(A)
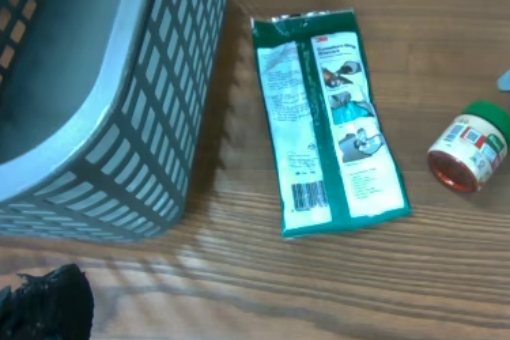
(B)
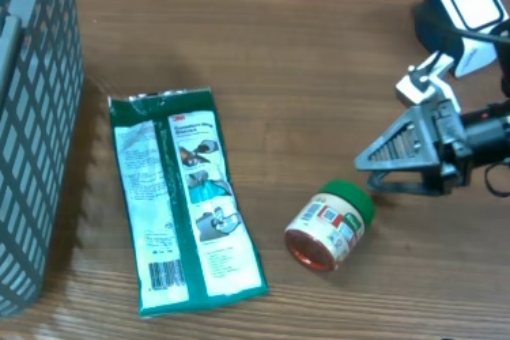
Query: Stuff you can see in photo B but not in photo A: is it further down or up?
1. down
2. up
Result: 2
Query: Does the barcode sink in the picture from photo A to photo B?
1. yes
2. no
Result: 1
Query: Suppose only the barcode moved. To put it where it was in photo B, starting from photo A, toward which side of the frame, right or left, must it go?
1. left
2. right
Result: 1
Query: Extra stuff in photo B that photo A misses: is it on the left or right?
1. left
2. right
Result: 2
